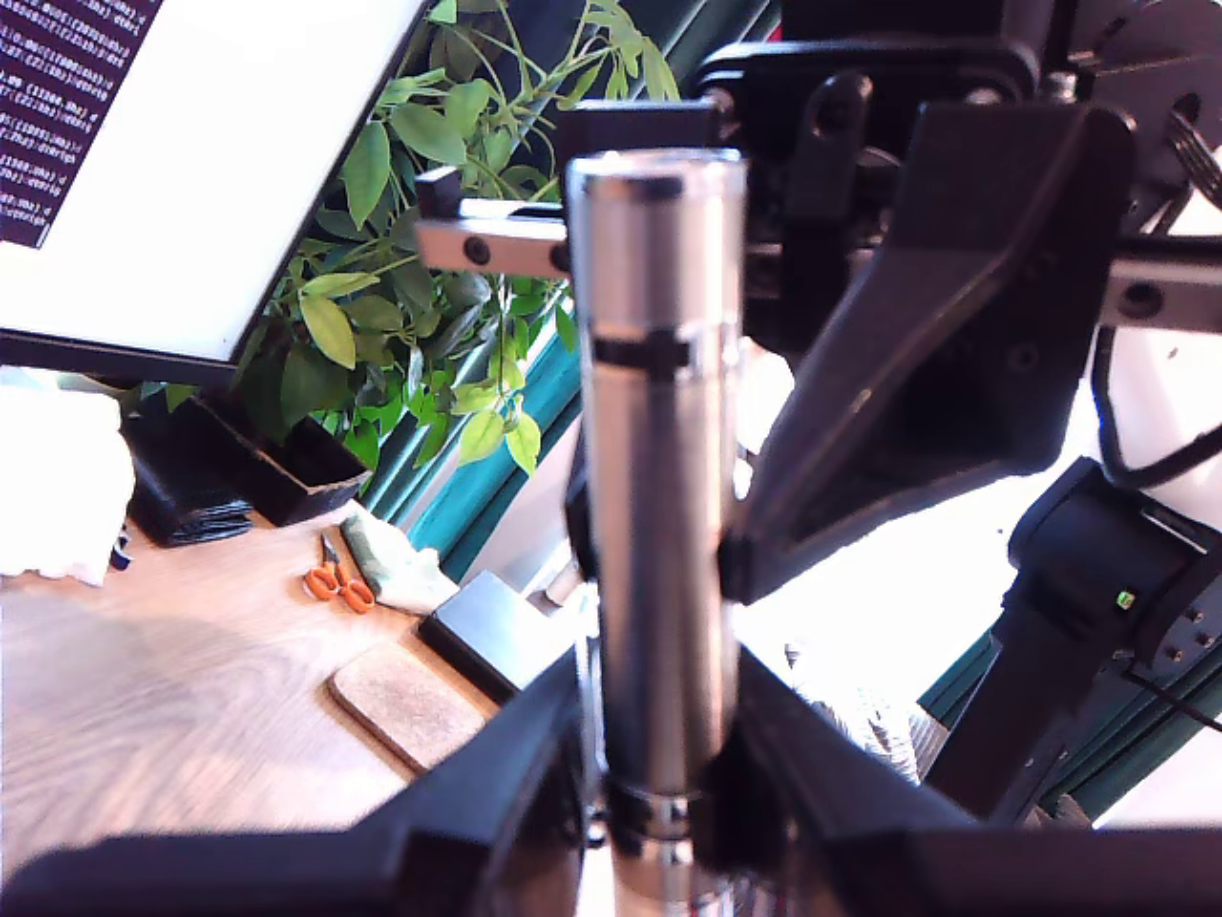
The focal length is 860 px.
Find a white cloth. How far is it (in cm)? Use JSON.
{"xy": [65, 459], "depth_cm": 49.4}
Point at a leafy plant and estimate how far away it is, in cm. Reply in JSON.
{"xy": [363, 342], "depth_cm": 63.3}
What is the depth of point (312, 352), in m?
0.61
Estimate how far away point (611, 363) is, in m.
0.09
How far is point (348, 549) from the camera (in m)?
0.73
